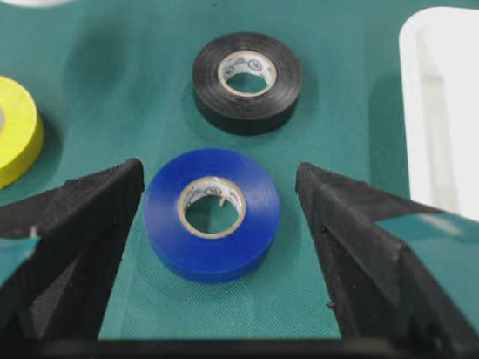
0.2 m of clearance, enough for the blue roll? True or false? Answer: True
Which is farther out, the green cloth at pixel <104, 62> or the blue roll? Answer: The green cloth, it's more distant.
